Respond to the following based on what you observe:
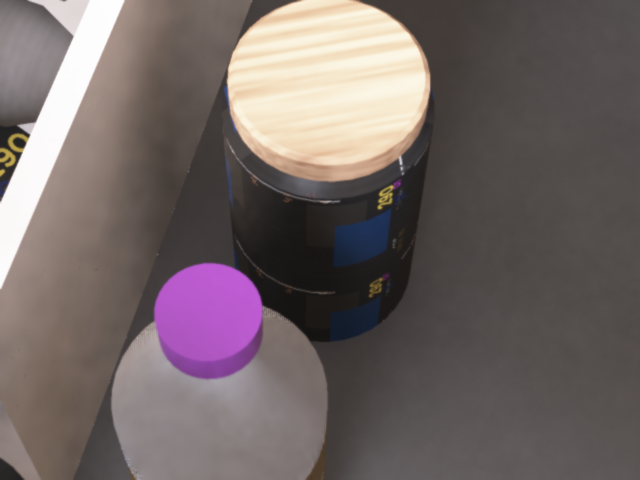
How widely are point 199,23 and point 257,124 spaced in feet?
0.43

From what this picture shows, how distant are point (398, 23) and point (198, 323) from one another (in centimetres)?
16.9

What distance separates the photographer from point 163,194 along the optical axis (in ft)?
2.01

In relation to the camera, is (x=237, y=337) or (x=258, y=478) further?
(x=258, y=478)

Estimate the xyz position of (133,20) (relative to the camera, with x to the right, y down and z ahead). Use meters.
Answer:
(-0.067, -0.079, 0.501)

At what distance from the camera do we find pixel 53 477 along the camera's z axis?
54.7 centimetres

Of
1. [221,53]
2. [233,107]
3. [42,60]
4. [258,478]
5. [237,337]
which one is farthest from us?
[221,53]

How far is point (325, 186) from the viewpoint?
0.49 m

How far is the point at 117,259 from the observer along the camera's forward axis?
56.2 cm

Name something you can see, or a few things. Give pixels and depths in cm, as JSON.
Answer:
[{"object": "bottle", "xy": [220, 387], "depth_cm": 40.0}]

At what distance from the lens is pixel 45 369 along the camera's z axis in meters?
0.50

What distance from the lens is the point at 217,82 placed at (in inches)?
26.16

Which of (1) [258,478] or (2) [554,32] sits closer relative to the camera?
(1) [258,478]

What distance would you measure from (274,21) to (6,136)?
0.518 ft

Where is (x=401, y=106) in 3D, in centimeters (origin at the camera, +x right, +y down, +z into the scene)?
(2.9, -4.7, 48.7)

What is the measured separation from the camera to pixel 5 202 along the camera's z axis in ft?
1.46

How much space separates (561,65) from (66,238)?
29.7 centimetres

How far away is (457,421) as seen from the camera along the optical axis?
0.59 meters
